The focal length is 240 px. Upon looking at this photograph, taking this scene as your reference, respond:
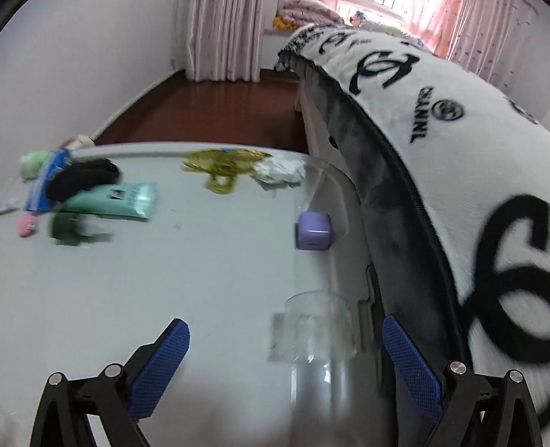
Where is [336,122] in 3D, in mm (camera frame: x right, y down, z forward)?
(66, -113, 243)

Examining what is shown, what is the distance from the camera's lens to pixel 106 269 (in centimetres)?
18.4

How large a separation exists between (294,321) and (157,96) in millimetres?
1746

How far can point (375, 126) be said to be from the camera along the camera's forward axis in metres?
0.170

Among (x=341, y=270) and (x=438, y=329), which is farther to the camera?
(x=341, y=270)

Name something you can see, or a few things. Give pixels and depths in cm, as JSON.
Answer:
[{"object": "purple cube", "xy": [312, 230], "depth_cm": 21.5}, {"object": "yellow wrapper", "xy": [221, 165], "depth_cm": 26.6}, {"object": "crumpled tissue", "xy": [280, 170], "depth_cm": 25.7}, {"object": "bed", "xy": [459, 177], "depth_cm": 10.3}]

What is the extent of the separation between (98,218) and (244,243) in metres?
0.177

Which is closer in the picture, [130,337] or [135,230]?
[130,337]

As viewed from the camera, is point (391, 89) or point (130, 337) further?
point (391, 89)

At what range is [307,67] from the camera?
419mm

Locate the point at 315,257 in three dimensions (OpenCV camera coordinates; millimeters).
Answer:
(36, 30, 214)

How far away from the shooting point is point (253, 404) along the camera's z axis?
13.0 cm

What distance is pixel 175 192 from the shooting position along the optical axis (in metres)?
0.253

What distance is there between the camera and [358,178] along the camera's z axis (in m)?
0.189

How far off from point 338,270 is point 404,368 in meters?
0.131

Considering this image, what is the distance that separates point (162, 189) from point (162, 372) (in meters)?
0.225

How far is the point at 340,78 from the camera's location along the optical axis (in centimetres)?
26.1

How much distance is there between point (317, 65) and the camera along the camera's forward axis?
35.2 centimetres
